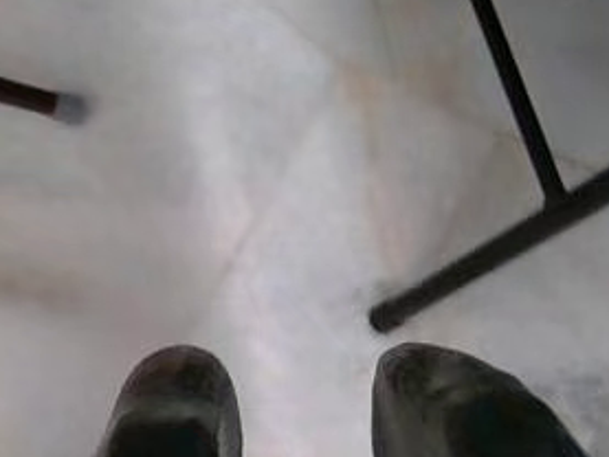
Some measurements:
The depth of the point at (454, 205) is 774 millimeters.
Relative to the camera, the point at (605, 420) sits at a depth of 728 millimeters.
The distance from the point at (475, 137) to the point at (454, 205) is 66 millimeters.
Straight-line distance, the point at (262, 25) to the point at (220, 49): 45 millimeters.
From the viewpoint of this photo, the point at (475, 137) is 796 millimeters away.
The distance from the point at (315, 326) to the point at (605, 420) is 244 millimeters.
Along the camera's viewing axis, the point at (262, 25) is 830 millimeters out.
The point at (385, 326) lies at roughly 723 millimeters from the camera.
